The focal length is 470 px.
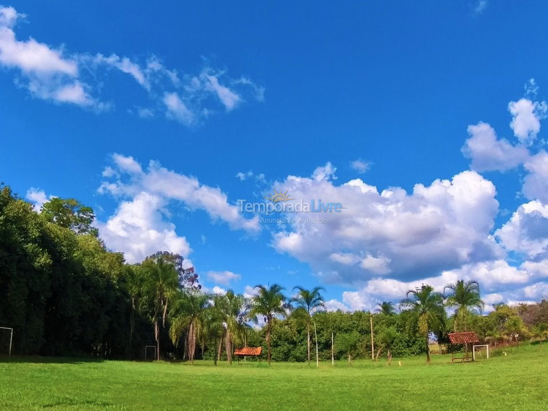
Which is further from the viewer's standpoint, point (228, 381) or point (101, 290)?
point (101, 290)

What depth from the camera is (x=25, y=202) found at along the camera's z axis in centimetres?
4013

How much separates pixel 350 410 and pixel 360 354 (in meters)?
62.7

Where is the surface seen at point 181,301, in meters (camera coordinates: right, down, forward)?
(-10.99, 11.45, 56.37)

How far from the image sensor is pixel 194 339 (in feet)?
179

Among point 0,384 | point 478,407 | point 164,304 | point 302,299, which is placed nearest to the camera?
point 478,407

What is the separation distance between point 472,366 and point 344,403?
78.5ft

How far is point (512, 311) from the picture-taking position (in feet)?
243

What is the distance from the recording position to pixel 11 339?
33.2 metres

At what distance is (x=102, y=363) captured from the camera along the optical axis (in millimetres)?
35900

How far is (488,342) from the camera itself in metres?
65.3

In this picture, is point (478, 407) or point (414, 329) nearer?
point (478, 407)

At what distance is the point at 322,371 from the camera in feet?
115

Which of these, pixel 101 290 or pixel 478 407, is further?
pixel 101 290

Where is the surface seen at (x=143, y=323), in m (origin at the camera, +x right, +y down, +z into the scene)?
(-17.50, 15.94, 63.96)

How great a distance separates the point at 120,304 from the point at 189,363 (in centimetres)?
1073

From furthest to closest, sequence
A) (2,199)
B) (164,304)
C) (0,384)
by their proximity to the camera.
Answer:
(164,304) > (2,199) > (0,384)

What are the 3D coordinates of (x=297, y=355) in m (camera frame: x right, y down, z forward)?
(3.61, 23.06, 72.16)

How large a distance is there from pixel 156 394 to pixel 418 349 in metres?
62.0

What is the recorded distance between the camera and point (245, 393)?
627 inches

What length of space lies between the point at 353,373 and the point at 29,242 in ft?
82.4

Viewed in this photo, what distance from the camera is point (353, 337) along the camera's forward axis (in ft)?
214

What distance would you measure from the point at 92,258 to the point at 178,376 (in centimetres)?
2865
